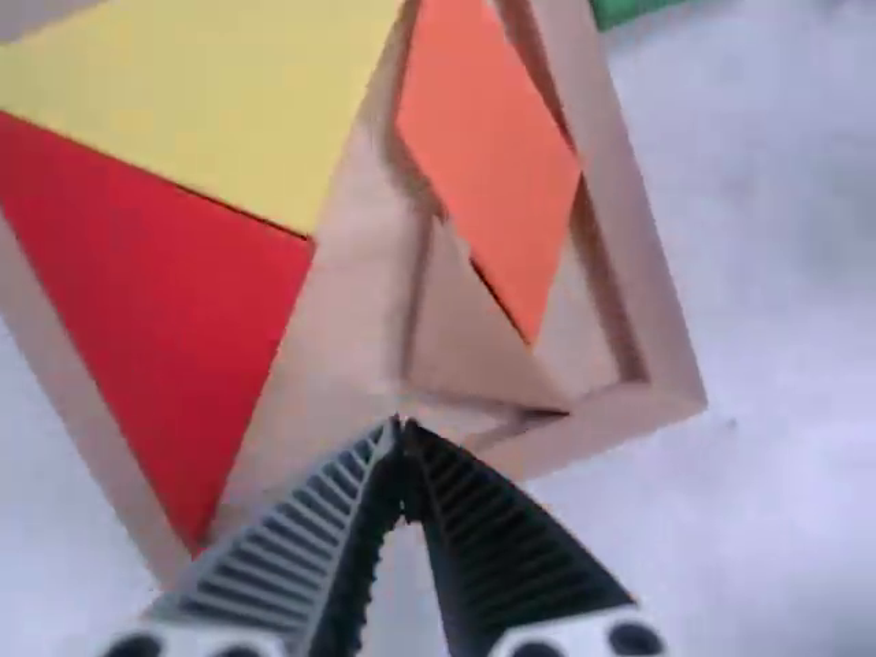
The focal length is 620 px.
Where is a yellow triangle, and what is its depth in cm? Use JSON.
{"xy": [207, 82], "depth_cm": 10.6}
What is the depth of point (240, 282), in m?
0.114
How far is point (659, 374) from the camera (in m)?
0.124
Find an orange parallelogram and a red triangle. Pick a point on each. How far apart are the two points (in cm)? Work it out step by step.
Orange parallelogram: at (493, 179), depth ≈ 11.3 cm
Red triangle: at (152, 315), depth ≈ 11.6 cm
Difference in the image plane ≈ 6.8 cm
Depth difference = 11.6 - 11.3 = 0.3 cm
Straight-line distance = sqrt(difference in the image plane^2 + depth difference^2) = sqrt(6.8^2 + 0.3^2) = 6.8 cm
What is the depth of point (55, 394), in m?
0.121
